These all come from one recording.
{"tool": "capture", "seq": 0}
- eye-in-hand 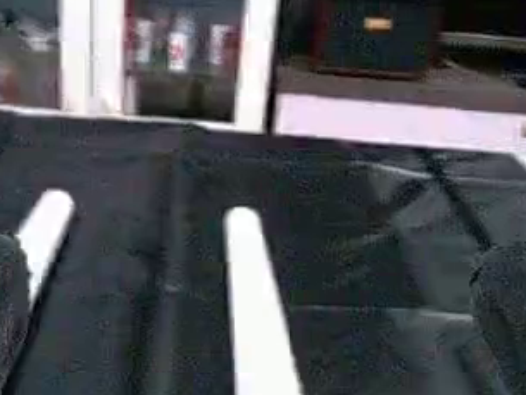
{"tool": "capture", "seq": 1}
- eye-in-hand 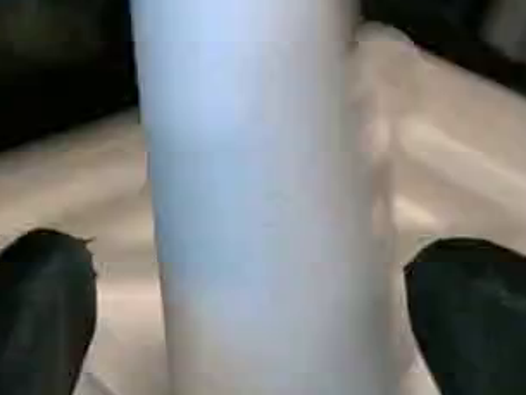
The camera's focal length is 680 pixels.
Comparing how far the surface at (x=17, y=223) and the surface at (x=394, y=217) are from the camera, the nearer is the surface at (x=17, y=223).
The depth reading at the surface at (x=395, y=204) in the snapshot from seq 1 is 0.45 m.
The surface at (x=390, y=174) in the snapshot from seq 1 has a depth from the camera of 0.47 m.
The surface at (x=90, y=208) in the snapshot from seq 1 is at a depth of 0.38 m.
